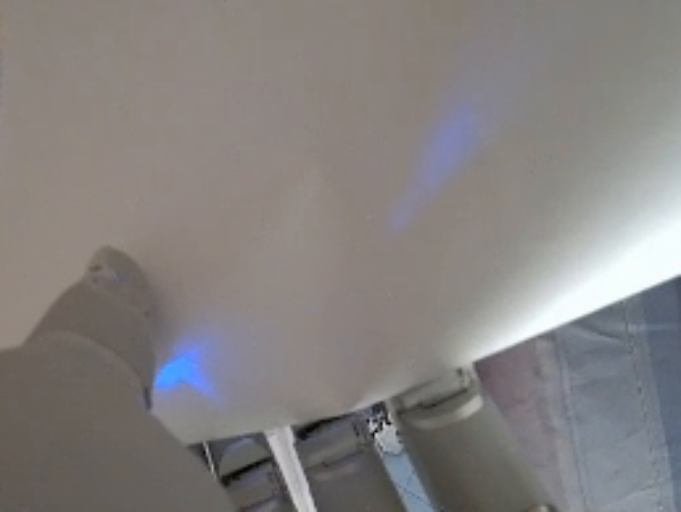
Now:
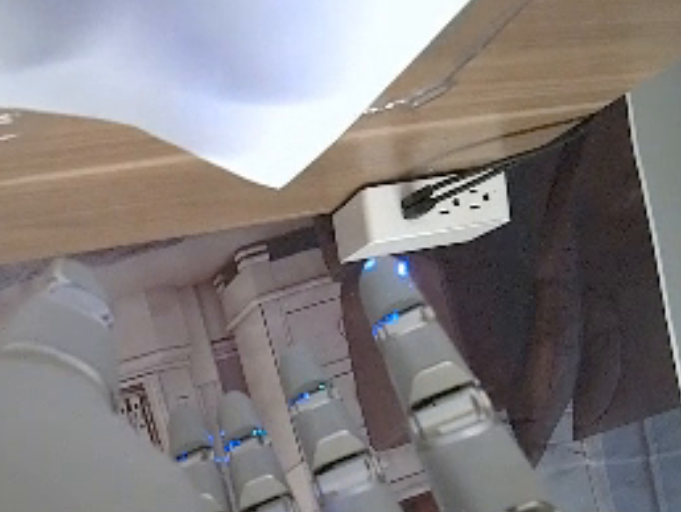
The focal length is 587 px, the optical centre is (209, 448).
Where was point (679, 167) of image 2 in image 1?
out of view
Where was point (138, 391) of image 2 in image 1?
hidden
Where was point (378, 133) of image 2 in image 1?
out of view
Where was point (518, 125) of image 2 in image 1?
out of view
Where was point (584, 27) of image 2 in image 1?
out of view
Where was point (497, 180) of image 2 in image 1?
out of view
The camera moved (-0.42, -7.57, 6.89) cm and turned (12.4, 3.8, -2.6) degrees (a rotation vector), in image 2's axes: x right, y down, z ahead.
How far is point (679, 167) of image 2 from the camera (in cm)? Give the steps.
Match in image 1: out of view, so can't triangulate
Estimated depth ≈ 149.0 cm
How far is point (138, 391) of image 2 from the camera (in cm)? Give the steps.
Match in image 1: hidden, so can't triangulate
Estimated depth ≈ 55.5 cm
